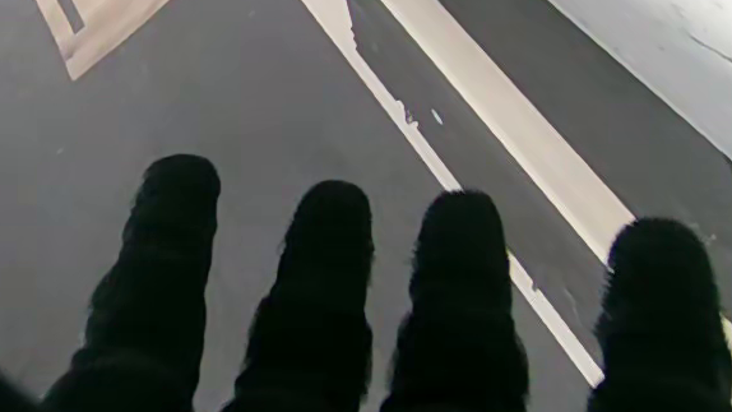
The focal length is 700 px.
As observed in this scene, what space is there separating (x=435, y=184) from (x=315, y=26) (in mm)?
194

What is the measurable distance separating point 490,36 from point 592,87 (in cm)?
9.1

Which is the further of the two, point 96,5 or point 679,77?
point 96,5

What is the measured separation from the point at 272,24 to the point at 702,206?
1.278ft

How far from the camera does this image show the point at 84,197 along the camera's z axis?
0.725 meters

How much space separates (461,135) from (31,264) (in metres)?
0.478

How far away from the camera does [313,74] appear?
66.4 centimetres

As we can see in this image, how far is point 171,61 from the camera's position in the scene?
72.0 centimetres

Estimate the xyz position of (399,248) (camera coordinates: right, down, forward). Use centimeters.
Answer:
(2.4, 3.3, 61.6)

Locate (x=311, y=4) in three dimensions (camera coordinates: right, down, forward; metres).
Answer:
(-0.053, -0.199, 0.676)

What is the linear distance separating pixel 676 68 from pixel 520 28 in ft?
0.641

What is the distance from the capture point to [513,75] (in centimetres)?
60.4

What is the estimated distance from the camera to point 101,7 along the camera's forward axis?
2.510ft

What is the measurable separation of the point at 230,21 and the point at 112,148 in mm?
191

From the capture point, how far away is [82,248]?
0.714 metres

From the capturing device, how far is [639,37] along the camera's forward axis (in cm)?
43.8

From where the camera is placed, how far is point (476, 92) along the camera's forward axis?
61.2 centimetres

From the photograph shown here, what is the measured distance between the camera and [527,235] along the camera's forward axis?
584 millimetres

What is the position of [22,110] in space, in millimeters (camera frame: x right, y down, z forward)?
(-415, -112, 777)
